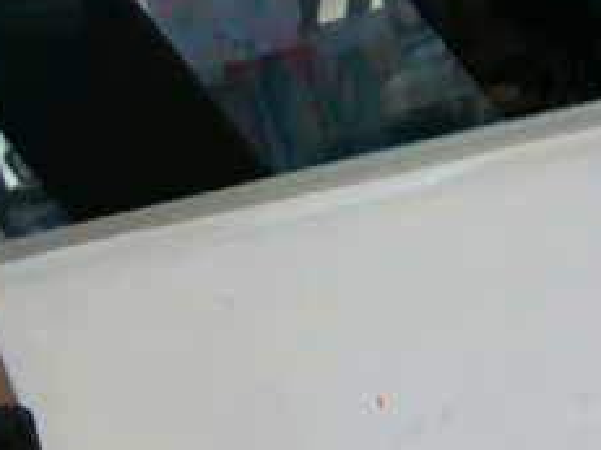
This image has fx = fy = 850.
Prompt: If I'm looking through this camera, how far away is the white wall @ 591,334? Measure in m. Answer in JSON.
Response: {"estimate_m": 0.698}

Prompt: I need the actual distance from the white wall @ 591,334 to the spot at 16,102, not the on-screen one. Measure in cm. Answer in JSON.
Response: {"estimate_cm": 56.8}

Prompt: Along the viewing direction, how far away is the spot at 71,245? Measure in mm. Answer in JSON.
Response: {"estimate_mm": 815}

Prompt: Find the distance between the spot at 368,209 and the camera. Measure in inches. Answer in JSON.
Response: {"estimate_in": 28.3}

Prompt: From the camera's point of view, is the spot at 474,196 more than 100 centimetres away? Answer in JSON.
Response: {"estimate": false}

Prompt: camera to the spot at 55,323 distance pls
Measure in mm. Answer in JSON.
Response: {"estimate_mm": 840}

